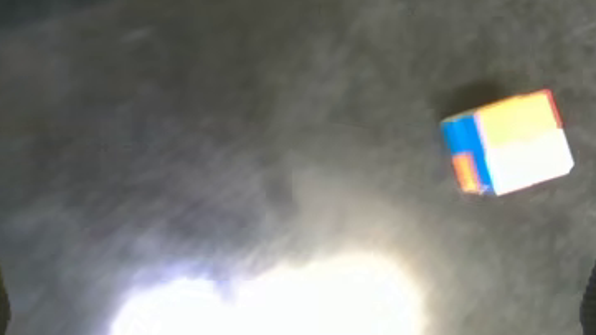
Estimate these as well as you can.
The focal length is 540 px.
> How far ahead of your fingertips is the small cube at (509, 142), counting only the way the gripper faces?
215 mm
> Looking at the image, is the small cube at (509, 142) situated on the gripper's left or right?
Right
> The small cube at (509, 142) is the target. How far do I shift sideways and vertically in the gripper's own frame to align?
Right 149 mm and down 105 mm
